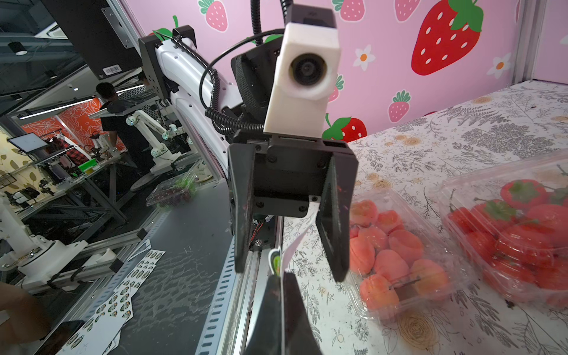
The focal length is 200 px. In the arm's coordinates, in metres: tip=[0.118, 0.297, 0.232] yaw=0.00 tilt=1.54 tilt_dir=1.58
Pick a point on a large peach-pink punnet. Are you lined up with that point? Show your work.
Large peach-pink punnet: at (396, 255)
Where the gripper would land if it went straight down: below the picture
Error right in the picture ≈ 0.105 m
Error up in the picture ≈ 0.134 m
Picture right, in the arm's axes = (cos(yaw), sin(yaw)) = (cos(0.00), sin(0.00)) = (1.000, 0.000)
Picture up, in the arm's axes = (-sin(yaw), cos(yaw)) = (0.000, 1.000)
Move = error right × picture right + error up × picture up = 0.105 × (1.000, 0.000) + 0.134 × (0.000, 1.000) = (0.105, 0.134) m
New position = tip + move = (0.118, 0.297) + (0.105, 0.134) = (0.223, 0.431) m
Length of the move = √(0.105² + 0.134²) = 0.170 m
Lined up (within 0.02 m)? 0.170 ≥ 0.02, so no
